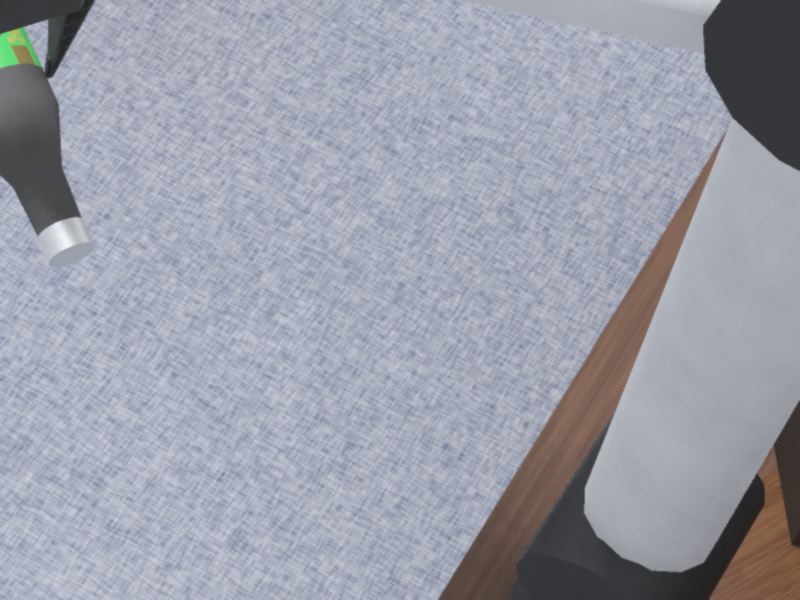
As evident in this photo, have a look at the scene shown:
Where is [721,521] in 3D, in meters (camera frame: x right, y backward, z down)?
(0.175, -1.115, 0.121)

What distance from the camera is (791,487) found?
141.7 cm

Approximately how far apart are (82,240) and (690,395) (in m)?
0.414

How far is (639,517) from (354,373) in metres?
1.245

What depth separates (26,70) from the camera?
1232 millimetres

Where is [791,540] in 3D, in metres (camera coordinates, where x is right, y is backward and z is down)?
(0.273, -1.425, 0.167)

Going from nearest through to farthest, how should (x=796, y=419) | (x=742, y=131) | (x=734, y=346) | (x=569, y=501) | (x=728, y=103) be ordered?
(x=728, y=103) → (x=742, y=131) → (x=734, y=346) → (x=569, y=501) → (x=796, y=419)

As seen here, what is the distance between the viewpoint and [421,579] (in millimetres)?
2218

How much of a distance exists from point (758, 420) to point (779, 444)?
0.479 meters

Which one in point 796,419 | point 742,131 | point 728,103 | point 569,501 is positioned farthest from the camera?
point 796,419

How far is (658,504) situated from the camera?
3.553ft

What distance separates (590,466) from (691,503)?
14.7 cm

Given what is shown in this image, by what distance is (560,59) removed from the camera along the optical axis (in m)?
2.556

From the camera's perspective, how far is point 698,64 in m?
2.558

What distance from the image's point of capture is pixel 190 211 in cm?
243.6

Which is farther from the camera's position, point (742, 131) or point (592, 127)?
point (592, 127)

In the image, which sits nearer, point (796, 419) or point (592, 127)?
point (796, 419)

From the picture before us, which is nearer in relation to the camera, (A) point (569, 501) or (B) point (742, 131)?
(B) point (742, 131)

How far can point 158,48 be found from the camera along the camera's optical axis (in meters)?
2.549

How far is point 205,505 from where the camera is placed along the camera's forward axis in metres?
2.254

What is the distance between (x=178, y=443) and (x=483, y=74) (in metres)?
0.618

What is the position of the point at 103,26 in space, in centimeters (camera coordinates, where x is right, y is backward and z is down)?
(-37.1, -256.4, -34.3)

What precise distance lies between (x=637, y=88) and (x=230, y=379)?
2.089ft
